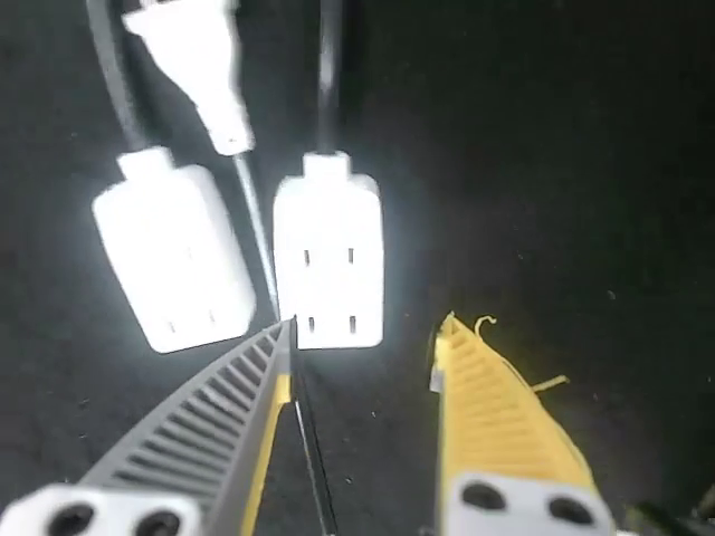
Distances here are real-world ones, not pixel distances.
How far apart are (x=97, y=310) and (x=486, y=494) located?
0.134 metres

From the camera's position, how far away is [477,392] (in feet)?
0.332

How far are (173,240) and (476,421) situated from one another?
0.088 metres

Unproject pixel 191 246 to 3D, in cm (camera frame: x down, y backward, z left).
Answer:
(-0.4, -13.5, 4.1)

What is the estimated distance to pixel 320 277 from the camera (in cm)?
14.0

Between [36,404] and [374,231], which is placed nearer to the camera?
[374,231]

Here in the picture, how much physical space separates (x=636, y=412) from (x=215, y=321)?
0.151 m

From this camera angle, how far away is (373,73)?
0.136 m

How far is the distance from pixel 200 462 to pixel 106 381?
0.109 metres

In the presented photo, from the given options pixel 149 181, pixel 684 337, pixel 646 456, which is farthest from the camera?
pixel 646 456

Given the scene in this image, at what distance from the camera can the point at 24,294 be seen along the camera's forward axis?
16.1cm

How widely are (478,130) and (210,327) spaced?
0.094 metres

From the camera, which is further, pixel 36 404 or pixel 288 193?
pixel 36 404

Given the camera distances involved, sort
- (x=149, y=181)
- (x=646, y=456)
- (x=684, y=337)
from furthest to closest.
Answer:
1. (x=646, y=456)
2. (x=684, y=337)
3. (x=149, y=181)

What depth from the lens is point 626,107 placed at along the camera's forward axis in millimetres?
139

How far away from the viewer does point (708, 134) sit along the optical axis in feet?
0.466

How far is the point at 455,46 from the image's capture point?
134mm

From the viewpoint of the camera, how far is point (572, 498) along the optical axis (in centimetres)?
7.3

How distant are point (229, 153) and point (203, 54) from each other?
26 millimetres

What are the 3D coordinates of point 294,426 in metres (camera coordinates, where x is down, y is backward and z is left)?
(0.060, -0.184, 0.018)

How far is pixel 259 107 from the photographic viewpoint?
0.456ft

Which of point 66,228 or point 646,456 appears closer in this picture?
point 66,228

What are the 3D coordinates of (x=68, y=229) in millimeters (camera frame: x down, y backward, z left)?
(-9, -152, 82)
